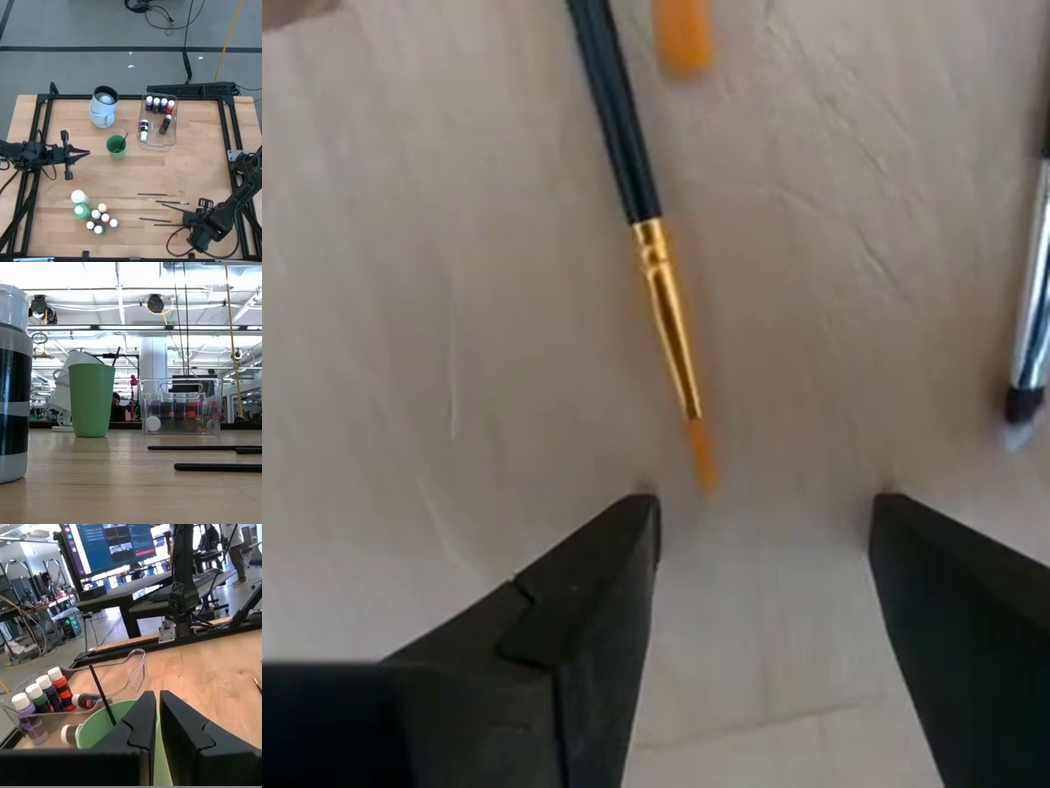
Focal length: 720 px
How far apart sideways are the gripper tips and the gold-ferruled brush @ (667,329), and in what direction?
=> left by 13 mm
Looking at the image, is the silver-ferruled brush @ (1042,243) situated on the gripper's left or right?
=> right
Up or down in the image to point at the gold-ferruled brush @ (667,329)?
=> up
